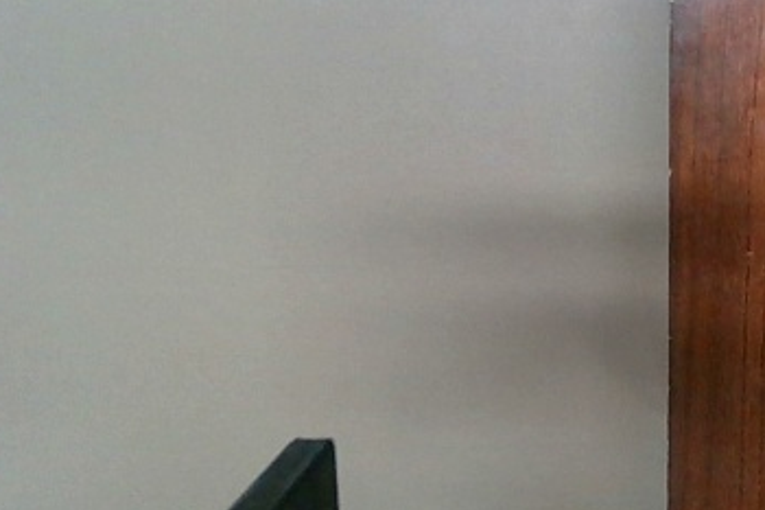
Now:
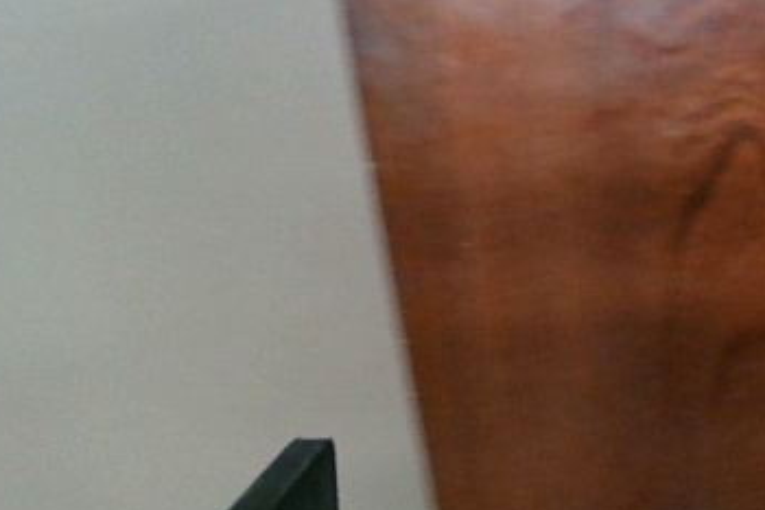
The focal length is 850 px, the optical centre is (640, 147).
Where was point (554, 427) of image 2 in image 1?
out of view
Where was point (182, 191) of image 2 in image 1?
[367, 170]
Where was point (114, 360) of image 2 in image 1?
[273, 324]
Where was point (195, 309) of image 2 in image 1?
[360, 284]
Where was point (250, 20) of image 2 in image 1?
[460, 16]
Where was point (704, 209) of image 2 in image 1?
out of view
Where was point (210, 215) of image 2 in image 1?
[391, 196]
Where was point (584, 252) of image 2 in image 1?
out of view
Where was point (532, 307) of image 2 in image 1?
out of view
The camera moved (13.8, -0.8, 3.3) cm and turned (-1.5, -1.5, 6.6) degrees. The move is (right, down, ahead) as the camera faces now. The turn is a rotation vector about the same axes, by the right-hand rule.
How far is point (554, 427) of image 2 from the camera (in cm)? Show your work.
In image 1: out of view, so can't triangulate
Estimated depth ≈ 37.4 cm
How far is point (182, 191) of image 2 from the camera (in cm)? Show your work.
In image 1: (367, 170)
Lens distortion: small
With the camera's turn undone = (367, 170) rotated by (1.5, 1.5, -6.6) degrees = (395, 177)
Disparity in x = 395 - 182 = 213 px
Pixels from centre = 395 - 640 = -245 px
Depth = (focal length × move right - pixels from centre × move ahead) / disparity = (850 × 13.8 - (-245) × 3.3) / 213 = (11730 - (-808.5)) / 213 = 12538.5 / 213 = 58.9 cm
